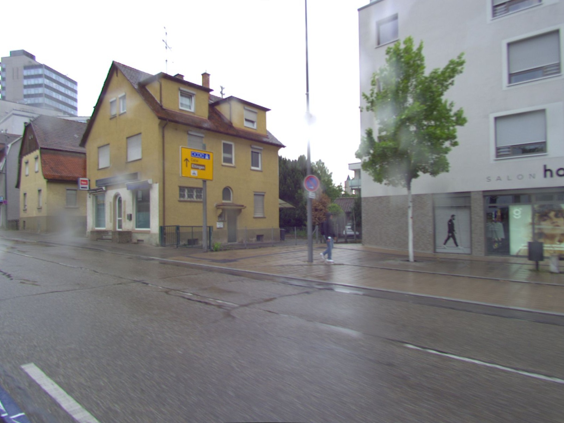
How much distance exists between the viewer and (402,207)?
18033 mm

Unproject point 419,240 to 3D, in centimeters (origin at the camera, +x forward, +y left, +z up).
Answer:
(1751, -671, -138)

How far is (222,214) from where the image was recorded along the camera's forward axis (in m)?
22.0

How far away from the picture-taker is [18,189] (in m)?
35.0

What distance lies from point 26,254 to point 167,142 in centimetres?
851

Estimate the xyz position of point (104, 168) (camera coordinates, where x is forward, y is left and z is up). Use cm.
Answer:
(2245, 1161, 271)

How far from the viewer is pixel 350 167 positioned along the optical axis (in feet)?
175

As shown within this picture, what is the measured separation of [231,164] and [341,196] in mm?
26072

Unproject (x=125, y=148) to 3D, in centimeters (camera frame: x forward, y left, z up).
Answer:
(2056, 931, 365)

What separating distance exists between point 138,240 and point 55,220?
15.4 meters

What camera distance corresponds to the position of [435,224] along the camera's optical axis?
56.5 feet

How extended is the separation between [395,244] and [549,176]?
6849mm

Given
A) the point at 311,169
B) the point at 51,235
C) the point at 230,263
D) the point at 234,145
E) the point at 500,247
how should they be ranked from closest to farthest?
1. the point at 230,263
2. the point at 500,247
3. the point at 234,145
4. the point at 51,235
5. the point at 311,169

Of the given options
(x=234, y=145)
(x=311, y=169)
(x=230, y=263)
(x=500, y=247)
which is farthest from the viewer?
(x=311, y=169)

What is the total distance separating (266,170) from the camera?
25.1 metres

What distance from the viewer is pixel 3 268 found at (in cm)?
1105

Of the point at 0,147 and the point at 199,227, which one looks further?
the point at 0,147

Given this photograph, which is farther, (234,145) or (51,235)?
(51,235)

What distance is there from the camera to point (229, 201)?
23340 millimetres

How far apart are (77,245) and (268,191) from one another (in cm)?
1266

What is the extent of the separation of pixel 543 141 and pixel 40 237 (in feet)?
115

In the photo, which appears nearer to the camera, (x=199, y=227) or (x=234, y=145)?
(x=199, y=227)

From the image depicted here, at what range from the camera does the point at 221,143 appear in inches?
865
